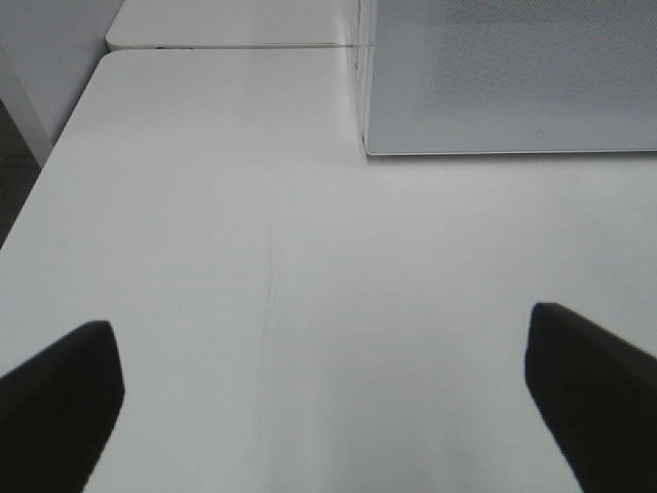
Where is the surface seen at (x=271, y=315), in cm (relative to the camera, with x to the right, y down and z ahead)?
(-4.7, 7.8, 42.9)

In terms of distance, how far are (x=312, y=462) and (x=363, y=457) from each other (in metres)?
0.035

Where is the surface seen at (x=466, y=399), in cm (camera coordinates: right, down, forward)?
(10.3, 12.9, 37.7)

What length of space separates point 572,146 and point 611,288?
17.1cm

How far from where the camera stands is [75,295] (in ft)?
1.464

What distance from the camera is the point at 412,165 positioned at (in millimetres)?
554

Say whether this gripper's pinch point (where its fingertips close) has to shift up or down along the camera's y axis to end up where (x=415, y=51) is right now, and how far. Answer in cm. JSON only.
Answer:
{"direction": "up", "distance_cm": 18.5}

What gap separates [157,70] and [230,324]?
434 millimetres

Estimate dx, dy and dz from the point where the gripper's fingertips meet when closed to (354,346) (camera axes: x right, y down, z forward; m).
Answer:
(0.023, 0.067, 0.287)

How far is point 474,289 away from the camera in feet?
1.455

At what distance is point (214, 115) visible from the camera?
0.628 m

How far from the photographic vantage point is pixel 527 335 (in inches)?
16.24

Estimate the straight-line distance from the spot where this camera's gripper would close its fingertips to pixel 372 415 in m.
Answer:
0.272

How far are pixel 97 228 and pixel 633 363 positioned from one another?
0.498 metres

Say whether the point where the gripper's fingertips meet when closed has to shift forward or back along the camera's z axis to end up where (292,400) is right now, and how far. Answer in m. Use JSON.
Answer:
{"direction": "forward", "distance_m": 0.257}

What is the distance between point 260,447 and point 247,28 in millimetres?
634

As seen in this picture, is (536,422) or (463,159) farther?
(463,159)

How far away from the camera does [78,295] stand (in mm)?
446

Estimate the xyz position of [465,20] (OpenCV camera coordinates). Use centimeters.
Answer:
(11.8, -17.4, 43.4)

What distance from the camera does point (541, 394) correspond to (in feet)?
0.381

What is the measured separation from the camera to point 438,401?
0.376 meters

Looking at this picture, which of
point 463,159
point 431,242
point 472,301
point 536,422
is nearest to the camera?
point 536,422

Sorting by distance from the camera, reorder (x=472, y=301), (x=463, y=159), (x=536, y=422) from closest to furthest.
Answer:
(x=536, y=422), (x=472, y=301), (x=463, y=159)

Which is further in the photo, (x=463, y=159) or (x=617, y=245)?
(x=463, y=159)

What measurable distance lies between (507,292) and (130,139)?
1.467 ft

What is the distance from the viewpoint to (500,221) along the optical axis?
0.496 m
